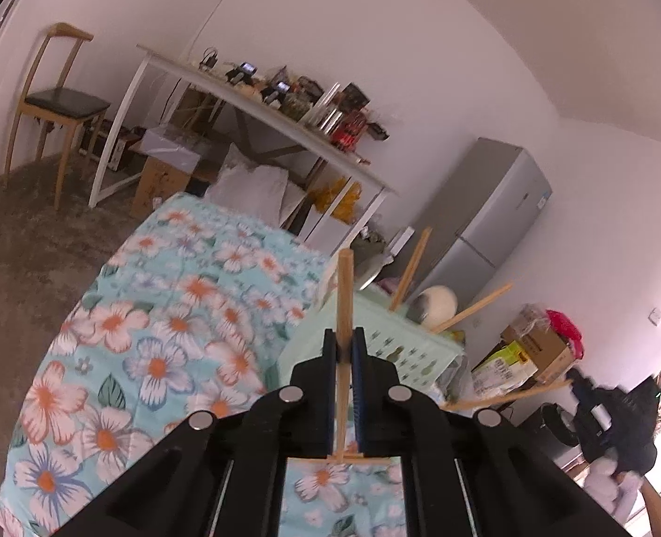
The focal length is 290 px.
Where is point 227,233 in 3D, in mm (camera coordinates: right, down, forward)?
(-174, -58, 462)

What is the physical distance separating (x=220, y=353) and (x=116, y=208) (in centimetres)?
125.6

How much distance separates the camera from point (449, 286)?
2156 mm

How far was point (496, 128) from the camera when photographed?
2.147 m

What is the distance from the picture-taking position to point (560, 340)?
1256mm

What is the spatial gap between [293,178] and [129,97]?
1.133 meters

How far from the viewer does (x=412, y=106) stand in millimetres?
2008

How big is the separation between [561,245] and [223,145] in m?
2.513

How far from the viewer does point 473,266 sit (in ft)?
6.877

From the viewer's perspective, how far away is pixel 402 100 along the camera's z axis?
197.6 centimetres

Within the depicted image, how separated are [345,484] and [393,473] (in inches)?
3.04

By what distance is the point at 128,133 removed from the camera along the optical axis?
4.250ft

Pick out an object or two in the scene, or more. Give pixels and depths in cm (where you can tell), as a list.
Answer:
- blue floral cloth (161,329): 23.7 cm
- grey fridge (488,226): 193.4 cm
- mint green perforated basket (399,347): 28.1 cm
- wooden chopstick (344,291): 11.5 cm
- pale spoon (437,303): 31.1 cm
- wooden chair (58,100)

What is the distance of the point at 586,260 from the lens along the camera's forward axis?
4.958ft

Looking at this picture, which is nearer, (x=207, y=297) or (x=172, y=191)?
(x=207, y=297)

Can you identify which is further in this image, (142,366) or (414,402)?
(142,366)

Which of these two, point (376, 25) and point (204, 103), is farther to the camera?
point (376, 25)

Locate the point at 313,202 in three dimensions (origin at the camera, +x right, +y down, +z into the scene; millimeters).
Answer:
(-118, -455, 1942)
